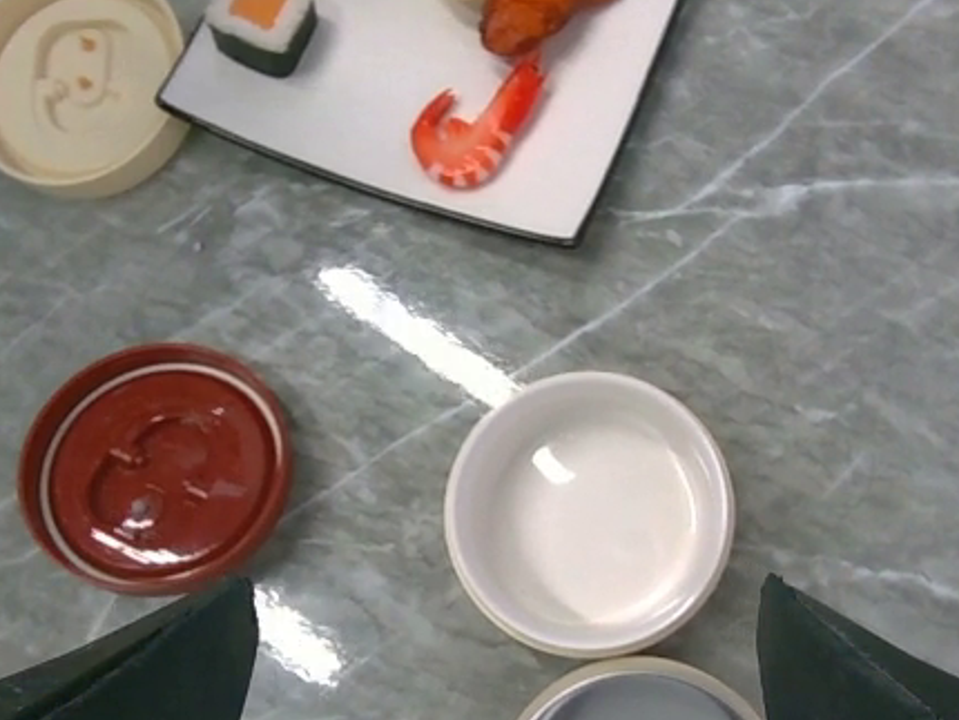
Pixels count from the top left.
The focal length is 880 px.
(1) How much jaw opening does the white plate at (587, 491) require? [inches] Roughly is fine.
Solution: 4
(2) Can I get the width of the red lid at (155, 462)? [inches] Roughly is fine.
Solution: 5
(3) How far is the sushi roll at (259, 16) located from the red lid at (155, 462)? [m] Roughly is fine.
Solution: 0.21
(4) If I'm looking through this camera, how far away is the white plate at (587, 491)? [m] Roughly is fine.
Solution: 0.39
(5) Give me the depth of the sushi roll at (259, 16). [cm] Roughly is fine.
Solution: 40
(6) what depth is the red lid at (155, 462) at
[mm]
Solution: 400
